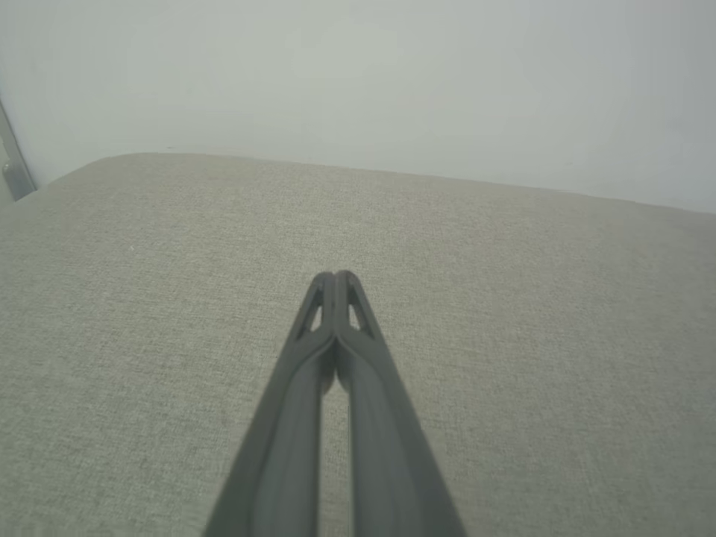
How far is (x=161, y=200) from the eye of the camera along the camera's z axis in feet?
1.210

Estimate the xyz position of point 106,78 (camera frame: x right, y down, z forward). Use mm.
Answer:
(-463, -350, 631)

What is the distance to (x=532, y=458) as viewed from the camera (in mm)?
196

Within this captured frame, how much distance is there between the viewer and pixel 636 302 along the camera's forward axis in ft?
0.953

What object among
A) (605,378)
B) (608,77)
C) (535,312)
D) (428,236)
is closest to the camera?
(605,378)

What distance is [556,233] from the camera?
0.370 metres

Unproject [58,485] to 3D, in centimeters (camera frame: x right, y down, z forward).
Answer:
(-14.3, 10.4, 16.5)

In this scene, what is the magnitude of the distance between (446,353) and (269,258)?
0.155 m

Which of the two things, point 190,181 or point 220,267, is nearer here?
point 220,267

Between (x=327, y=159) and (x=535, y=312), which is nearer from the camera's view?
(x=535, y=312)

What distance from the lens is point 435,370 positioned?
228 millimetres

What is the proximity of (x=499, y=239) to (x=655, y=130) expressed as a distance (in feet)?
1.695

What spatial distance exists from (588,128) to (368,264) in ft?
1.850

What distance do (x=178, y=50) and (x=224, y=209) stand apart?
43.1 cm

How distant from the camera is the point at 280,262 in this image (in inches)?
11.51

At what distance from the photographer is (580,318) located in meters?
0.270

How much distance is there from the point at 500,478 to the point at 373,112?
0.589 m

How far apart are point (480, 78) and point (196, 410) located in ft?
2.055

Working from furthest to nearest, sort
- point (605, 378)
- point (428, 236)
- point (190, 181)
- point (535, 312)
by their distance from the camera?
point (190, 181)
point (428, 236)
point (535, 312)
point (605, 378)

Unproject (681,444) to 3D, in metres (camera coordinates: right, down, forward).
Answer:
(0.186, 0.102, 0.207)

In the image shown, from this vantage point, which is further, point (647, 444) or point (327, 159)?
point (327, 159)

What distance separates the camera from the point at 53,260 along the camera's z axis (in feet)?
0.919

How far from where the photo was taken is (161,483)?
6.74 inches
